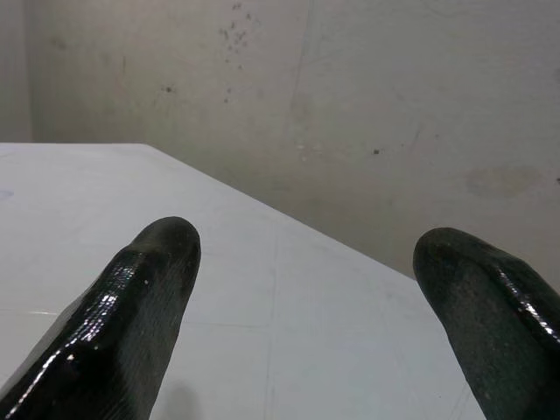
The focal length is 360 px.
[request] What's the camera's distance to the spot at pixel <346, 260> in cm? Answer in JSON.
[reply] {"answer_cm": 45.4}
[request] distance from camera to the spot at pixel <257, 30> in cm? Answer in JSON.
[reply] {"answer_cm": 70.3}
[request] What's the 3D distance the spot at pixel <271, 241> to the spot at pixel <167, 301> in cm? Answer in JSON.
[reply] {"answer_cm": 38.8}
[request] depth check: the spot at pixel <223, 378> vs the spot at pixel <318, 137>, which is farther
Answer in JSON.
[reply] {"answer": "spot at pixel <318, 137>"}
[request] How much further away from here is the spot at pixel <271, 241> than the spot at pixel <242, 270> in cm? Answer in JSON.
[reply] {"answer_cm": 7.6}
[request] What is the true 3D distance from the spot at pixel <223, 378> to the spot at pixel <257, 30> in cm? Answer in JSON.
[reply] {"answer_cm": 66.1}
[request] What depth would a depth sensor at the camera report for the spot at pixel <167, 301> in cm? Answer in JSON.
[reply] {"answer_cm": 7.6}
